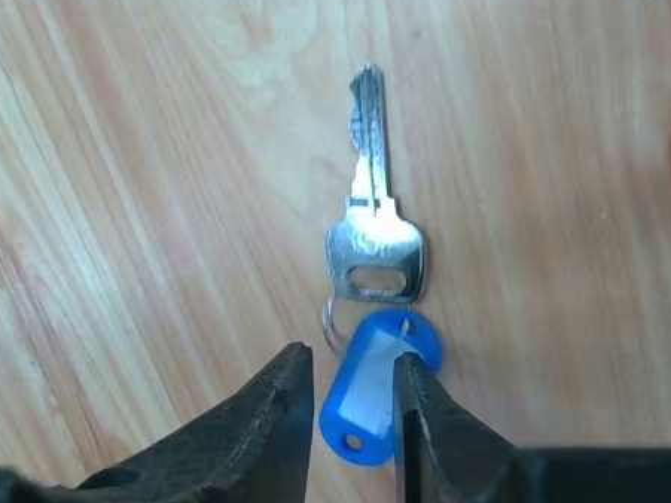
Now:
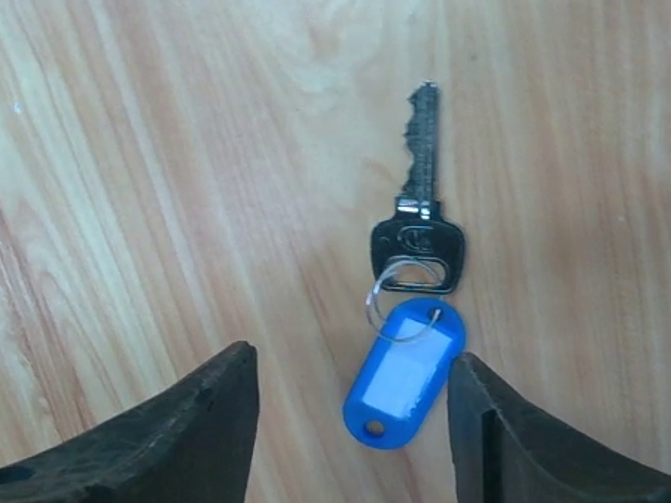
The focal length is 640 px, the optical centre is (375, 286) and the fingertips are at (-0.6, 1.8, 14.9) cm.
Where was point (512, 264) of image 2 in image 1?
[481, 267]
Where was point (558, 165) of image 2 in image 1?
[523, 153]
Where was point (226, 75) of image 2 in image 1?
[169, 73]
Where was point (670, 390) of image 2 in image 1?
out of view
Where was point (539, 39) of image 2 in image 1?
[488, 6]
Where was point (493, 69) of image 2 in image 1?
[439, 45]
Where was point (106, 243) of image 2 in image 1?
[84, 249]
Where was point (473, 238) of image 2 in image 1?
[435, 240]
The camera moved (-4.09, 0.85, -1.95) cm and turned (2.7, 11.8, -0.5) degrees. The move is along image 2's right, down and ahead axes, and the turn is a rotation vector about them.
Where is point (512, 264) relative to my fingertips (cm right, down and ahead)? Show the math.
In image 1: (481, 267)
Lens distortion: small
Corrected for the turn = (481, 267) rotated by (-2.7, -11.8, 0.5) degrees = (348, 298)
Parallax in x = 348 - 512 = -164 px
Pixels from centre = 348 - 375 = -27 px
Depth = (focal length · move right - pixels from centre · move ahead) / parallax = (640 · (-4.09) - (-27) · (-1.95)) / (-164) = (-2617.6 - 52.65) / (-164) = -2670.25 / (-164) = 16.3 cm
Right of the camera = (x - centre x) · depth / focal length = (512 - 375) · 16.3 / 640 = 3.5 cm
Down from the camera = (y - centre y) · depth / focal length = (264 - 286) · 16.3 / 640 = -0.6 cm
From the fingertips = (right, down, depth) - fingertips = (3.5, -0.6, 16.3) - (-0.6, 1.8, 14.9) = (4.1, -2.4, 1.4) cm
Would closing now pinch that exact spot? no
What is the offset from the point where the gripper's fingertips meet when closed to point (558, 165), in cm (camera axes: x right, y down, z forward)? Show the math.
In image 1: (523, 153)
Lens distortion: small
Corrected for the turn = (523, 153) rotated by (-2.7, -11.8, 0.5) degrees = (389, 188)
Parallax in x = 389 - 558 = -169 px
Pixels from centre = 389 - 375 = 14 px
Depth = (focal length · move right - pixels from centre · move ahead) / parallax = (640 · (-4.09) - 14 · (-1.95)) / (-169) = (-2617.6 - (-27.3)) / (-169) = -2590.3 / (-169) = 15.3 cm
Right of the camera = (x - centre x) · depth / focal length = (558 - 375) · 15.3 / 640 = 4.4 cm
Down from the camera = (y - centre y) · depth / focal length = (165 - 286) · 15.3 / 640 = -2.9 cm
From the fingertips = (right, down, depth) - fingertips = (4.4, -2.9, 15.3) - (-0.6, 1.8, 14.9) = (5.0, -4.7, 0.4) cm
Would closing now pinch that exact spot? no
